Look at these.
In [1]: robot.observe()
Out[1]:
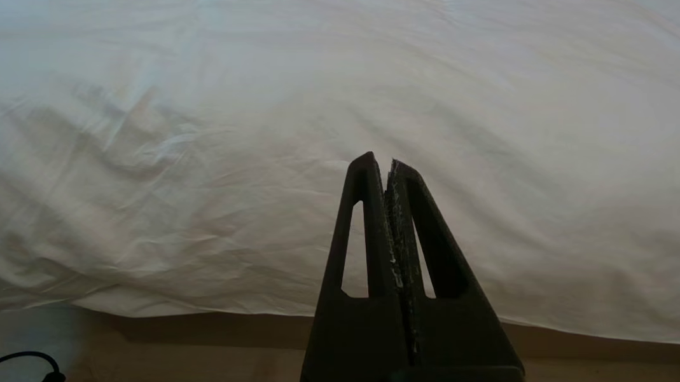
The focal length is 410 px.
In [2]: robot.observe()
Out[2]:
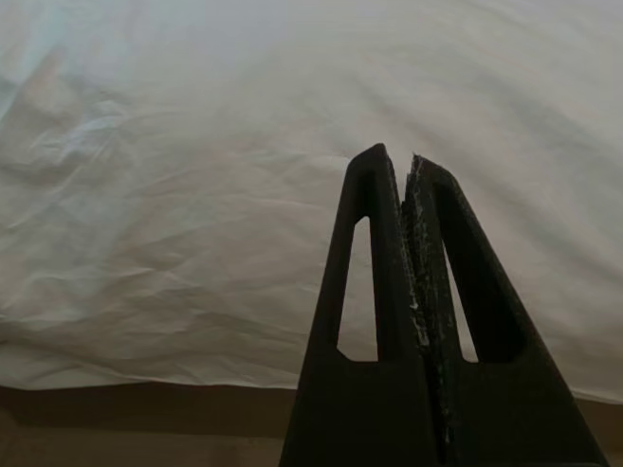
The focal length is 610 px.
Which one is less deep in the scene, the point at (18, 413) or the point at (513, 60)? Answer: The point at (513, 60).
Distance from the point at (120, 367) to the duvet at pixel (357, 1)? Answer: Approx. 0.315 meters.
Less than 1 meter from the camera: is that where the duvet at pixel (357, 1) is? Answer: Yep.
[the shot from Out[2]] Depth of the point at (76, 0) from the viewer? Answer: Approx. 0.419 meters.
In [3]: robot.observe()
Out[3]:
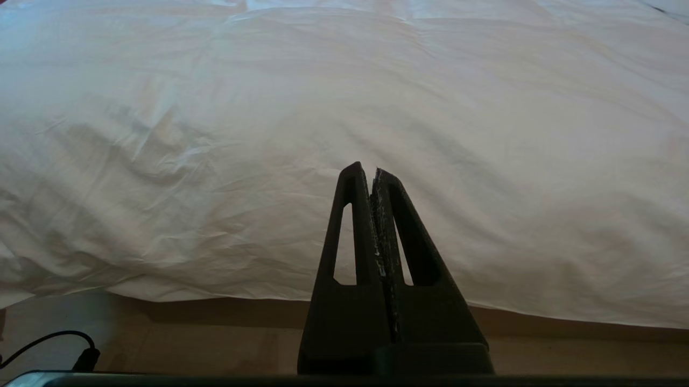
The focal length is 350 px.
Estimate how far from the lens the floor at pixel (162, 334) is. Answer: Approx. 0.779 meters.
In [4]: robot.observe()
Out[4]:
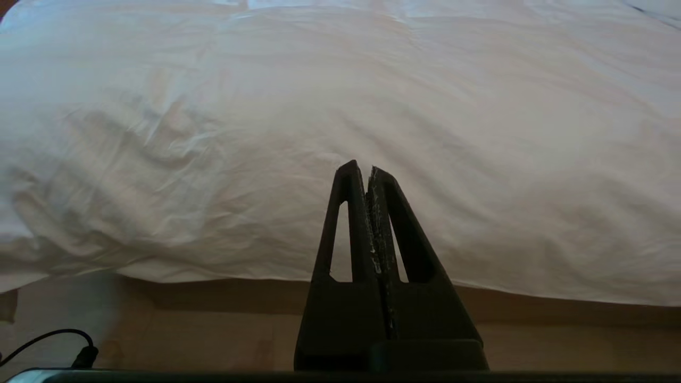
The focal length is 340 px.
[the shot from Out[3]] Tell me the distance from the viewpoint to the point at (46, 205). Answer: Approx. 0.378 meters.
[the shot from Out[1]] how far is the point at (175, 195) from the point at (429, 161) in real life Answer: Approx. 0.239 meters.
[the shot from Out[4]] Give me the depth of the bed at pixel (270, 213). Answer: Approx. 0.414 meters.
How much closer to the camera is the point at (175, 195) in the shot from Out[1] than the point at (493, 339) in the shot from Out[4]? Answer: 0.417 meters.
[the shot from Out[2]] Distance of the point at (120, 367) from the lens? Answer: Approx. 0.473 meters.
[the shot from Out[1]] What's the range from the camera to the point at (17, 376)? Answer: Approx. 0.761 meters.
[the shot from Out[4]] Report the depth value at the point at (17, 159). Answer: Approx. 0.399 meters.
